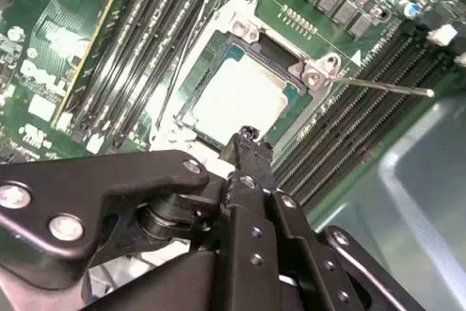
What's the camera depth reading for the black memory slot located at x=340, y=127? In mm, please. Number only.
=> 215
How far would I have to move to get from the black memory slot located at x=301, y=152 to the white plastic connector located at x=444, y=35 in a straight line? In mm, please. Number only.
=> 92
